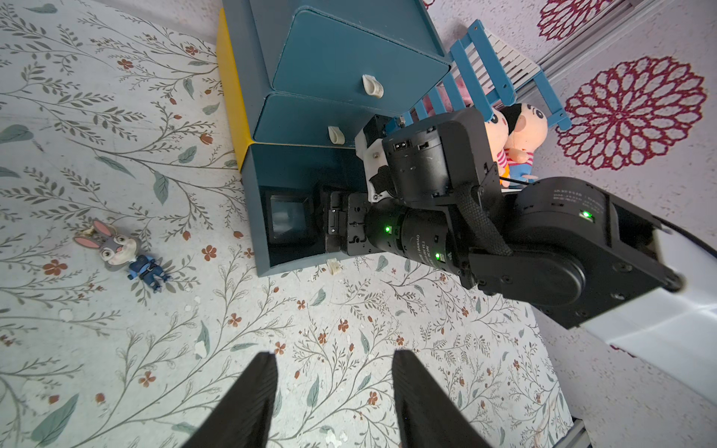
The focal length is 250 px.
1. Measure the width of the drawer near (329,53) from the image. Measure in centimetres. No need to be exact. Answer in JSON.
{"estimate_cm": 6}
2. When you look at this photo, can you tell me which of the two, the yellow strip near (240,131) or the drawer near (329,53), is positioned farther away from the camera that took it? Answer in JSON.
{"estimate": "yellow strip"}
